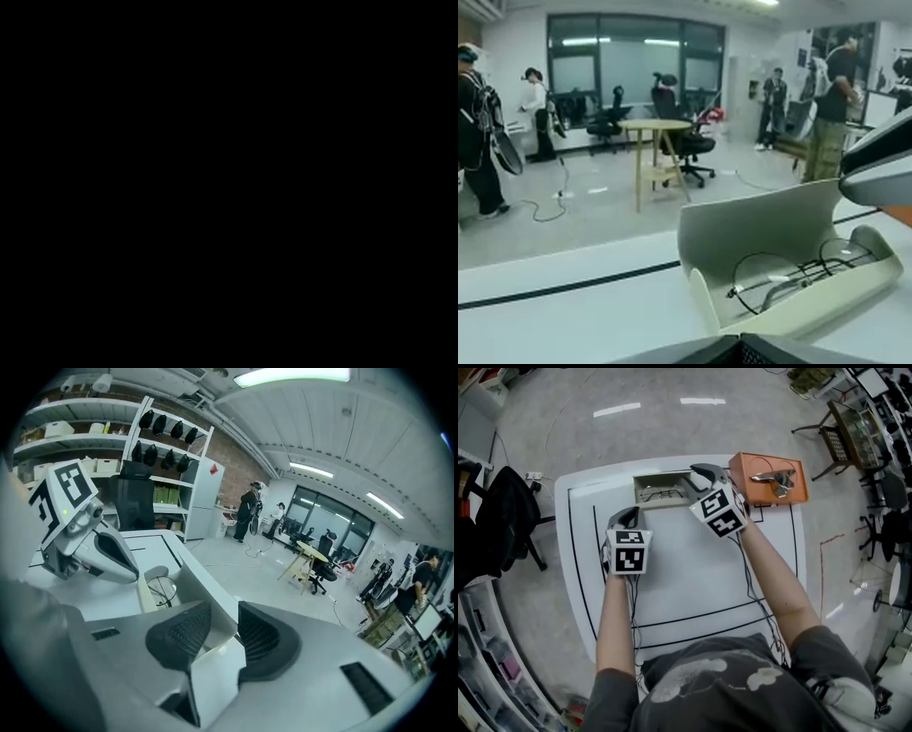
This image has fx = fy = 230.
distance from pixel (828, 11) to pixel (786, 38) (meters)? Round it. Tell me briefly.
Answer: The 3D distance between pixel (828, 11) and pixel (786, 38) comes to 1.6 meters.
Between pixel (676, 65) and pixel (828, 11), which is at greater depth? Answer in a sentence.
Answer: Between pixel (676, 65) and pixel (828, 11), the greater distance from the camera belongs to pixel (676, 65).
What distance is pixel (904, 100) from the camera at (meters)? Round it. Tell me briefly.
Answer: By my estimate, pixel (904, 100) is 2.0 meters from the camera.
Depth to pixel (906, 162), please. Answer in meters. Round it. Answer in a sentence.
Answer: The distance between the camera and pixel (906, 162) comes out to 0.1 meters.
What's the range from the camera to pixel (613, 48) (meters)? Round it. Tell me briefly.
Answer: The camera sees pixel (613, 48) at a depth of 4.3 meters.
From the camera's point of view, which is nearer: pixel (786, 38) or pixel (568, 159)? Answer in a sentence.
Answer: In the comparison between pixel (786, 38) and pixel (568, 159), the closer to the camera is pixel (568, 159).
